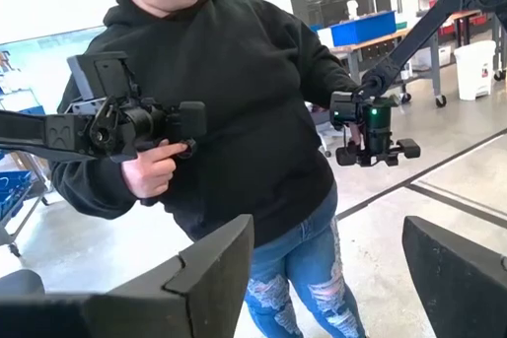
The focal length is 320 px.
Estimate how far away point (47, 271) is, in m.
2.498
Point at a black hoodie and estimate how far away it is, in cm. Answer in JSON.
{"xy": [231, 55], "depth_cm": 53.6}
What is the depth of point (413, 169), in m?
2.637
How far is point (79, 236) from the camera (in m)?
2.950
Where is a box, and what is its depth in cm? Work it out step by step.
Location: (374, 26)
Opposite edges: (333, 38), (394, 20)
Size in the image = √((394 − 333)² + (38 − 20)²) = 64 px
Actual size ≈ 63.4 cm
Depth = focal length × actual size ÷ size in the image = 320 × 63.4 ÷ 64 = 317.0 cm
